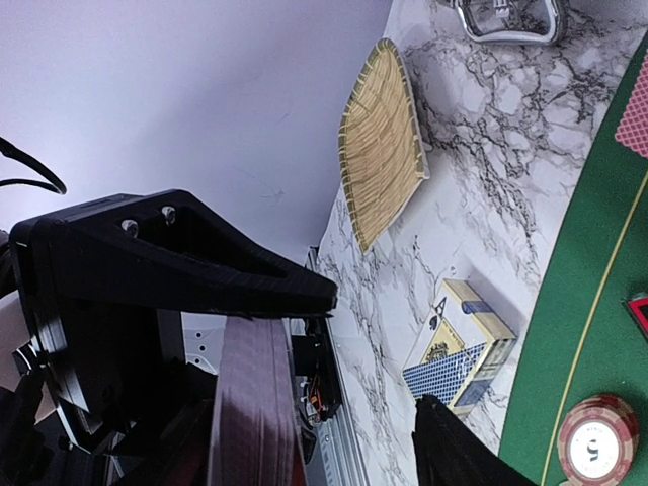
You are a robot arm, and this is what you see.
Prompt: How much distance separates the camera from point (604, 280)?
A. 12.2 cm B. 3.6 cm C. 6.6 cm
Response: A

Prompt: Is point (150, 23) more in the foreground than point (21, 251)?
A. No B. Yes
Response: A

Prompt: From where this photo was taken, how far away is point (198, 214)?
A. 20.1 cm B. 12.1 cm
Response: B

Prompt: Measured from the camera, is point (50, 250) farther than point (505, 16)?
A. Yes B. No
Response: B

Prompt: how far away is point (241, 295) from the camera in this shot
A. 16.2 cm B. 8.8 cm C. 30.0 cm
Response: B

Prompt: Can you measure point (505, 16) to point (604, 280)?
A. 31.1 cm B. 17.1 cm
Response: B

Prompt: Taking depth into account, what's the distance between point (150, 23) and point (198, 214)?
A. 88.7 cm B. 127.0 cm C. 43.3 cm D. 62.0 cm
Response: C

